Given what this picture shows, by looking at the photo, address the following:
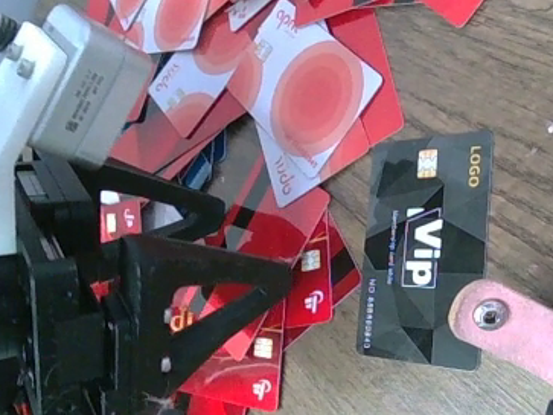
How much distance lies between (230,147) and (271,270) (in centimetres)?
9.5

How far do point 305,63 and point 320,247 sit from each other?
0.290ft

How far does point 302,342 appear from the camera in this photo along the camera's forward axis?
255 millimetres

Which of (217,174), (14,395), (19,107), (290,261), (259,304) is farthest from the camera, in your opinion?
(14,395)

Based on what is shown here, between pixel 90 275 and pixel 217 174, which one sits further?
pixel 217 174

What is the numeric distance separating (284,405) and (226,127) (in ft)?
0.480

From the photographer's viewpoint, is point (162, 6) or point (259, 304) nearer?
point (259, 304)

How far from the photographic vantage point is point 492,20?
21.5 cm

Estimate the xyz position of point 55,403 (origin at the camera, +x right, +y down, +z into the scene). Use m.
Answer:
(-0.072, 0.064, 0.203)

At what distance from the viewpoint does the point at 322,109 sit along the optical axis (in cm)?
26.7

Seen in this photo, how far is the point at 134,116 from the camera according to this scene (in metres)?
0.363

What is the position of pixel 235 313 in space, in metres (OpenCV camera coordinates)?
(-0.016, 0.042, 0.240)

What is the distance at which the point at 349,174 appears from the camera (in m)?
0.253

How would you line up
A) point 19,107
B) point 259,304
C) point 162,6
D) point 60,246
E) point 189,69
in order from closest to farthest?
point 19,107, point 60,246, point 259,304, point 189,69, point 162,6

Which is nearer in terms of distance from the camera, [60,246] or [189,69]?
[60,246]

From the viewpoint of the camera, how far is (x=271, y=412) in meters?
0.261

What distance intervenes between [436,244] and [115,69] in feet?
0.407

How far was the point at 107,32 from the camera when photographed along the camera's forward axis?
0.193 metres

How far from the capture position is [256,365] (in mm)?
269

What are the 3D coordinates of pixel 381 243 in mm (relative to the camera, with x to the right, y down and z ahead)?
(42, 14, 232)

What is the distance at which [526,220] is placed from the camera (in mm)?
191

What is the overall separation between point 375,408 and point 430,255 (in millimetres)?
62

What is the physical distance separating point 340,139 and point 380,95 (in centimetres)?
2.6
